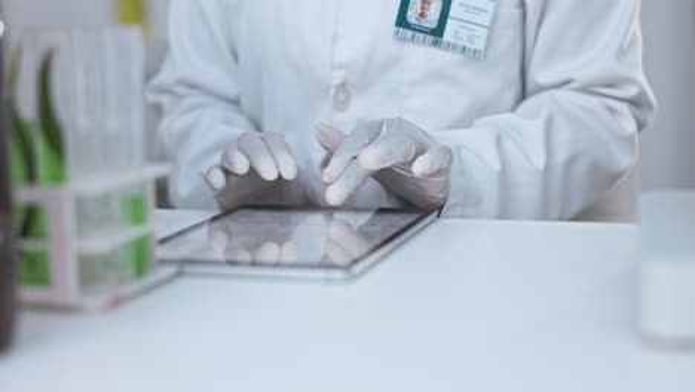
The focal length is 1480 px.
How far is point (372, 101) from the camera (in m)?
1.784
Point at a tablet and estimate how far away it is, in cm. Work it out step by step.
Pixel: (291, 242)
Opposite edges: (161, 251), (434, 219)
Size in pixels = √((434 - 161)² + (251 - 219)²) = 275 px
Physical size ≈ 23.5 cm
Depth = focal length × physical size / size in pixels = 1480 × 23.5 / 275 = 126.5 cm
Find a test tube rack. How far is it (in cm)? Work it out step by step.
Pixel: (91, 247)
Opposite edges: (21, 293), (167, 171)
Size in pixels = √((167 - 21)² + (293 - 171)²) = 190 px
Physical size ≈ 13.6 cm
Depth = focal length × physical size / size in pixels = 1480 × 13.6 / 190 = 105.9 cm
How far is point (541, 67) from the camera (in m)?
1.787
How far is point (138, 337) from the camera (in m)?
1.030
